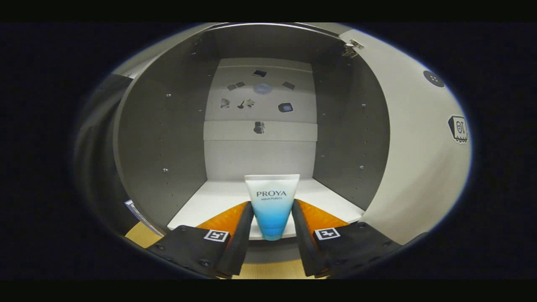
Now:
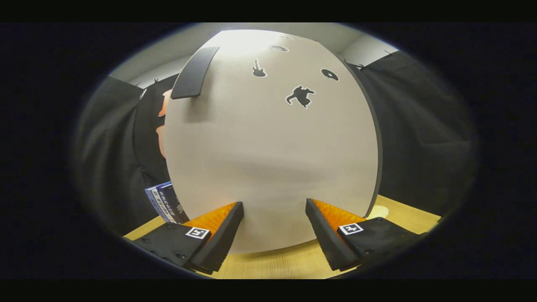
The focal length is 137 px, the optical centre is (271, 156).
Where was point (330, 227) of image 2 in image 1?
on the gripper
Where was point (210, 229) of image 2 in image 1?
on the gripper
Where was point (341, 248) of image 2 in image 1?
on the gripper
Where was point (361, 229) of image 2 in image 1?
on the gripper
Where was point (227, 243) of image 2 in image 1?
on the gripper
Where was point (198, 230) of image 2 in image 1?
on the gripper
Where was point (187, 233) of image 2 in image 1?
on the gripper
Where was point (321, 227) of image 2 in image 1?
on the gripper
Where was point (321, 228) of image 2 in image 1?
on the gripper
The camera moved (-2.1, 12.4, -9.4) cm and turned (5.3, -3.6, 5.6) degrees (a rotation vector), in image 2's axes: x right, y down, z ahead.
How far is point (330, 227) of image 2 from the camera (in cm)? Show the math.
Same point in image 1: it moves with the camera, so can't triangulate
Estimated depth ≈ 8.4 cm
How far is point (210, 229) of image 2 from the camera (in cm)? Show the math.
Same point in image 1: it moves with the camera, so can't triangulate
Estimated depth ≈ 8.4 cm
